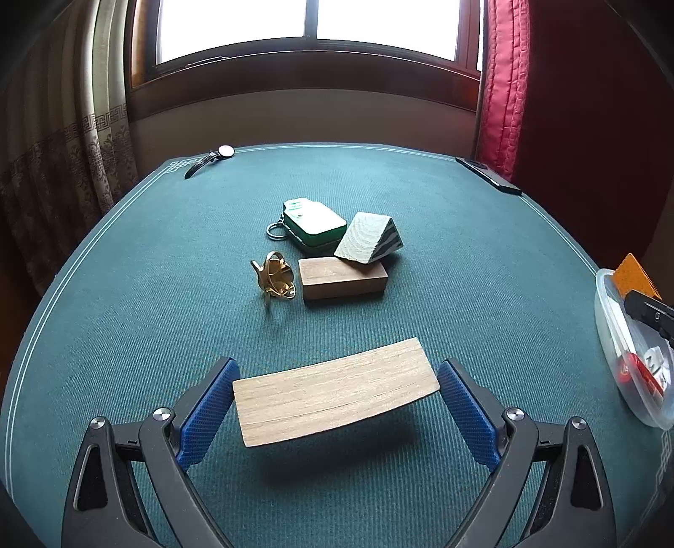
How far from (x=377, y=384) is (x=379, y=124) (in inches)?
27.51

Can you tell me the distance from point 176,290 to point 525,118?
2.234 feet

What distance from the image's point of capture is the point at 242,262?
20.2 centimetres

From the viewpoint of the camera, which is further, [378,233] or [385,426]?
[378,233]

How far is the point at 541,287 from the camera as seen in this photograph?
0.674 feet

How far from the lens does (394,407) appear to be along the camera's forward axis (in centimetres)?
9.7

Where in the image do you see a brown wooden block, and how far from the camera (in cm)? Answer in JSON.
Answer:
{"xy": [341, 278], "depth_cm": 17.3}

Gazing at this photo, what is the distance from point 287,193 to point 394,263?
0.163 metres

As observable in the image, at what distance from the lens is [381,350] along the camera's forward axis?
0.375 feet

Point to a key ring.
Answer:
[314,221]

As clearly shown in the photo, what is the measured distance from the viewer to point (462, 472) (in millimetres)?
98

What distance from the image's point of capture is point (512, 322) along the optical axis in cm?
17.2

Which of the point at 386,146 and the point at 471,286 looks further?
the point at 386,146

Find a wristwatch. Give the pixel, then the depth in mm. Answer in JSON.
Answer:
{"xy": [219, 156], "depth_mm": 400}

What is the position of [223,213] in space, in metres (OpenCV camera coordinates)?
(-0.126, -0.079, 0.259)

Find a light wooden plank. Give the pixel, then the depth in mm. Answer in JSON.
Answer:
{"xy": [333, 394], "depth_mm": 99}

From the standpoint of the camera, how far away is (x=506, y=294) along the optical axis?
0.637 feet

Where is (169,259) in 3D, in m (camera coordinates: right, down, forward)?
(-0.155, -0.024, 0.202)

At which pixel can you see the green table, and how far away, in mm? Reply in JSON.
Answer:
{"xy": [464, 295], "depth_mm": 189}

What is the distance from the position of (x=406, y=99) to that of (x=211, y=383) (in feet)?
2.482

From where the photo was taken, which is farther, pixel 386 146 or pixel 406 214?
pixel 386 146

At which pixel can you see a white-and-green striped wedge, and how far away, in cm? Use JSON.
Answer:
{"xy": [367, 240], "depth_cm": 18.2}

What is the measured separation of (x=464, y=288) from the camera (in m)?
0.195
